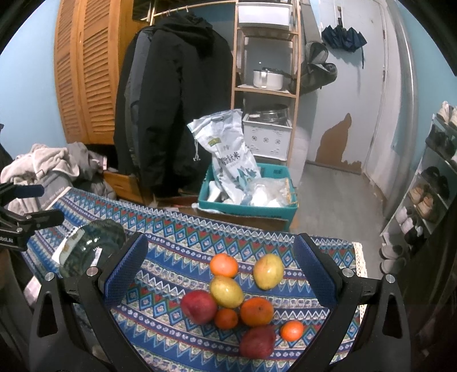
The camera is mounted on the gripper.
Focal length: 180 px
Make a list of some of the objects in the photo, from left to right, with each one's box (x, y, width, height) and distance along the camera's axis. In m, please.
black hooded jacket: [138, 13, 94, 183]; 0.577 m
dark red fruit: [181, 290, 37, 35]; 0.259 m
white plastic rice bag: [187, 109, 74, 96]; 0.640 m
teal plastic basket: [198, 163, 100, 67]; 0.580 m
orange fruit: [210, 253, 28, 25]; 0.351 m
orange fruit: [214, 308, 24, 22]; 0.260 m
orange fruit: [240, 297, 34, 30]; 0.262 m
white plastic storage basket: [243, 114, 49, 47]; 0.760 m
white electric pot: [253, 69, 31, 21]; 0.669 m

